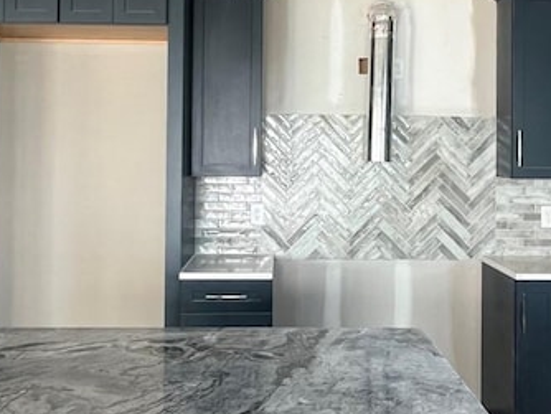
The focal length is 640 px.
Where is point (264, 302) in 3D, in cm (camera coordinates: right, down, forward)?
(-5, 49, 343)

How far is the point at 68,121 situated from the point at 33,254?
2.85 feet

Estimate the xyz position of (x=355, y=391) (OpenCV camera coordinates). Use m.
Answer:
(0.20, 0.45, 1.63)

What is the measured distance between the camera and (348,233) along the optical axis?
398 cm

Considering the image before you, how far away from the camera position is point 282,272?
4.06 m

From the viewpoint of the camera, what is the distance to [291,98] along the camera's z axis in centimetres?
394

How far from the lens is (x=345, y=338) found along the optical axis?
6.82ft

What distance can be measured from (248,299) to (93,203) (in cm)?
135

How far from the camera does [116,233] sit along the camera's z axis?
419 centimetres

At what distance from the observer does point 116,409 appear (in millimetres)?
1530

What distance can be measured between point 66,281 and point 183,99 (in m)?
1.54

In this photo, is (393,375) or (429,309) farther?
(429,309)

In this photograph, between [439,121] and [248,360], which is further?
[439,121]

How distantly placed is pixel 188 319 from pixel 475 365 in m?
1.86

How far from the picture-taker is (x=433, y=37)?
388 centimetres

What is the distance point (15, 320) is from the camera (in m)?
4.24

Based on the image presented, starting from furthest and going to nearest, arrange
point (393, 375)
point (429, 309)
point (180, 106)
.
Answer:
point (429, 309), point (180, 106), point (393, 375)

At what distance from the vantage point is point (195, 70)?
3624mm

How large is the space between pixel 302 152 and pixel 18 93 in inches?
71.7

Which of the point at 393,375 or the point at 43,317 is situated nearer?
the point at 393,375

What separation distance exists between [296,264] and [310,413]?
8.38 ft

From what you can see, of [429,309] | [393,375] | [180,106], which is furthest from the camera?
[429,309]

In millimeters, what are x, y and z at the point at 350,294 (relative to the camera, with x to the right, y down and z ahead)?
(474, 537, 4067)
